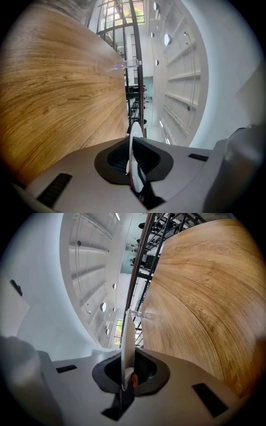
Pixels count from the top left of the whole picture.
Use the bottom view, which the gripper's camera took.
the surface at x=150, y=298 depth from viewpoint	23.8 in
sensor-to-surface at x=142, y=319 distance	29.7 in
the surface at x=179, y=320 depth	9.2 in
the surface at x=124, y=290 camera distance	201.0 in
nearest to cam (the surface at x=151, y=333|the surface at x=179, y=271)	The surface at x=179, y=271
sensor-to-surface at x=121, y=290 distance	201.0 in
